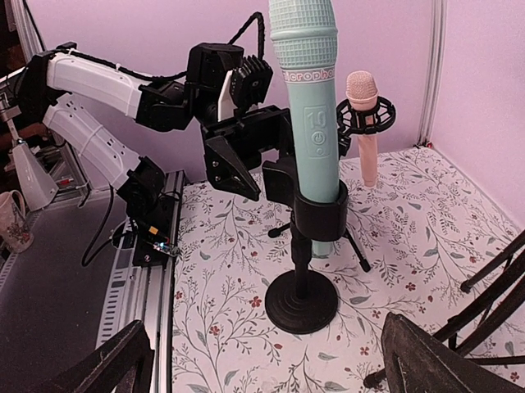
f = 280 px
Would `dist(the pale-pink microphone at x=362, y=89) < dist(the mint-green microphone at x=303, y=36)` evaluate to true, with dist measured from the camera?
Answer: no
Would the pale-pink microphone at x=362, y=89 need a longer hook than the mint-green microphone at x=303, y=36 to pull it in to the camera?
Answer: yes
